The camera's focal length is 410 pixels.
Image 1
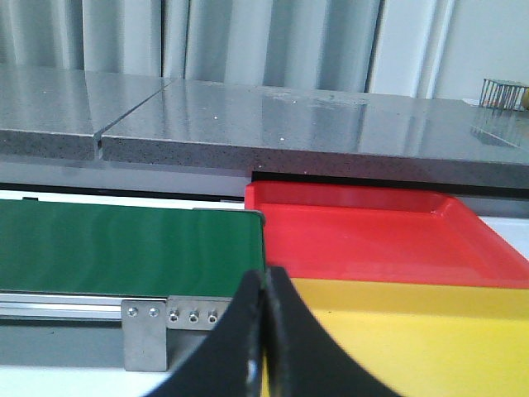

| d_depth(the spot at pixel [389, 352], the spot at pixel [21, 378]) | 0.048m |
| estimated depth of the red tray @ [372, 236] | 0.560m |
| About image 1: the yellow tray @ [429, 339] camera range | 0.379m |
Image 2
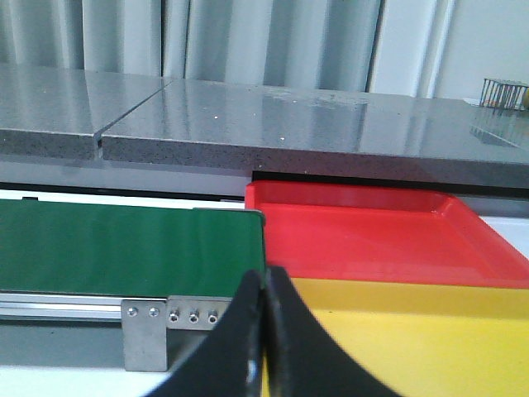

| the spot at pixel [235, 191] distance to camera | 0.634m |
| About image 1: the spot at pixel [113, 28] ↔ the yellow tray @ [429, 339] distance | 1.146m |
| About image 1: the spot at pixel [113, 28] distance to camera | 1.171m |
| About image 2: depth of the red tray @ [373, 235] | 0.558m |
